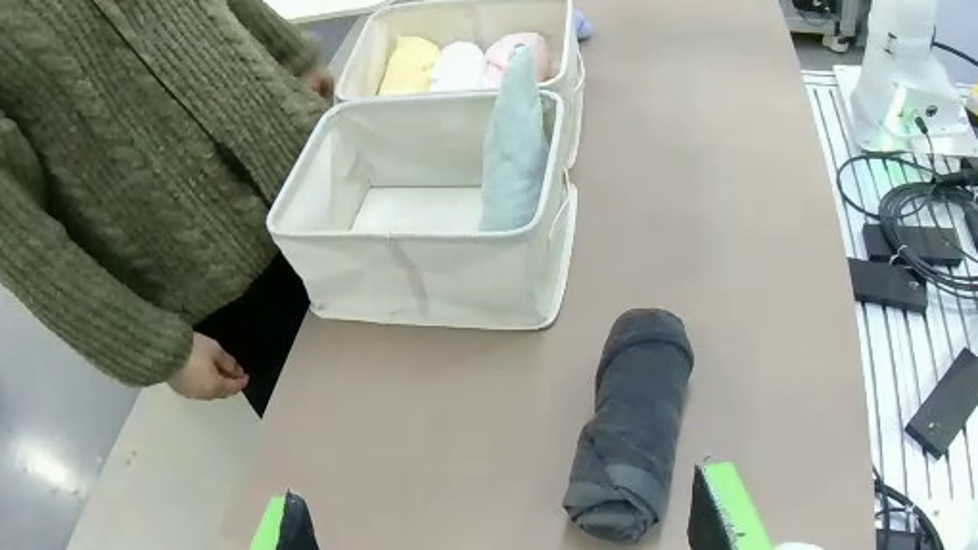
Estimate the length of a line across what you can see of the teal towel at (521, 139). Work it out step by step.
Actual span ≈ 6.0 cm
Endpoints: (486, 138), (545, 141)
Span in the image = √((545 − 486)² + (141 − 138)²) = 59 px
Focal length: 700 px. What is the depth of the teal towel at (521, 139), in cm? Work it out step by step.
Distance = focal length × actual span / span in the image = 700 × 6.0 / 59 = 71.2 cm
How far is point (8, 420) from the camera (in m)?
2.047
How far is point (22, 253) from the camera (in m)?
0.563
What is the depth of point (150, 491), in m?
1.744
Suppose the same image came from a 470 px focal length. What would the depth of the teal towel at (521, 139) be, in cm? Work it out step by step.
Distance = focal length × actual span / span in the image = 470 × 6.0 / 59 = 47.8 cm
